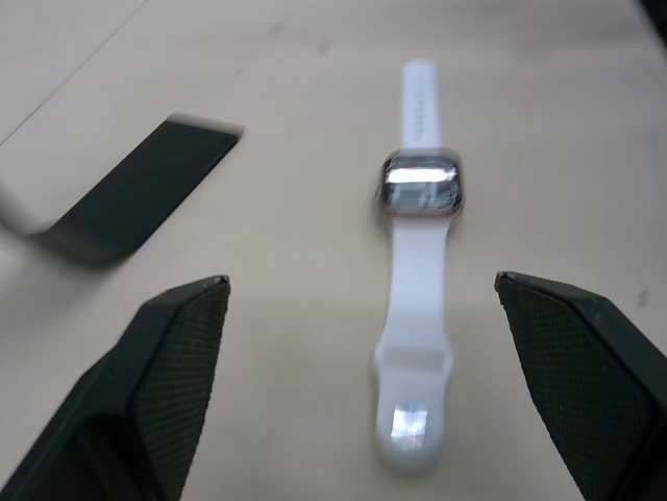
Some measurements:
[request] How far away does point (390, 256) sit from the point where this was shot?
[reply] ~17 cm.
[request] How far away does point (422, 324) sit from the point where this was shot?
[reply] ~15 cm.
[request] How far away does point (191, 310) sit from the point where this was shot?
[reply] ~8 cm.
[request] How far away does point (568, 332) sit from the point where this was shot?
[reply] ~7 cm.
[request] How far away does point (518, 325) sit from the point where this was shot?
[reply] ~9 cm.
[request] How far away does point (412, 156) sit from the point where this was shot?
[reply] ~20 cm.
